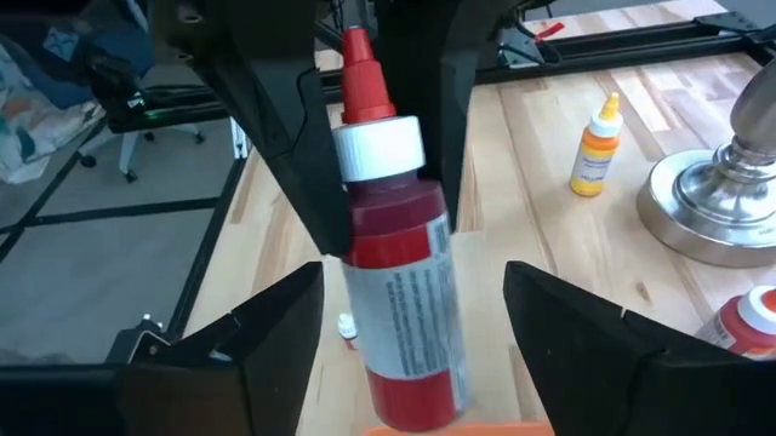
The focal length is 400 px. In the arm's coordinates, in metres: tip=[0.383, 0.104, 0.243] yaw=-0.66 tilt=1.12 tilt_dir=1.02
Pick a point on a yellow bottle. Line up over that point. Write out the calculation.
Yellow bottle: pixel (599, 144)
Where the gripper would land: (424, 283)
Offset right in the image: about 0.164 m
Offset up in the image: about 0.254 m
Image right, in the arm's axes = (cos(yaw), sin(yaw)) = (cos(-0.66), sin(-0.66)) = (0.790, -0.613)
Image up, in the arm's axes = (-sin(yaw), cos(yaw)) = (0.613, 0.790)
Move = offset right * image right + offset up * image up = 0.164 * (0.790, -0.613) + 0.254 * (0.613, 0.790) = (0.285, 0.100) m
Target = tip + move = (0.383, 0.104) + (0.285, 0.100) = (0.668, 0.204) m
Length of the move = sqrt(0.285^2 + 0.100^2) = 0.302 m
Lined up to begin with (within 0.02 m)? 0.302 >= 0.02, so no
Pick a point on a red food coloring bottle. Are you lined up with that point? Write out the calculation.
Red food coloring bottle: pixel (397, 262)
Where the gripper would land: (424, 283)
Offset right in the image: about -0.006 m
Offset up in the image: about 0.003 m
Image right, in the arm's axes = (cos(yaw), sin(yaw)) = (cos(-0.66), sin(-0.66)) = (0.790, -0.613)
Image up, in the arm's axes = (-sin(yaw), cos(yaw)) = (0.613, 0.790)
Move = offset right * image right + offset up * image up = -0.006 * (0.790, -0.613) + 0.003 * (0.613, 0.790) = (-0.003, 0.006) m
Target = tip + move = (0.383, 0.104) + (-0.003, 0.006) = (0.380, 0.110) m
Length of the move = sqrt((-0.003)^2 + 0.006^2) = 0.007 m
Lined up (within 0.02 m)? 0.007 < 0.02, so yes
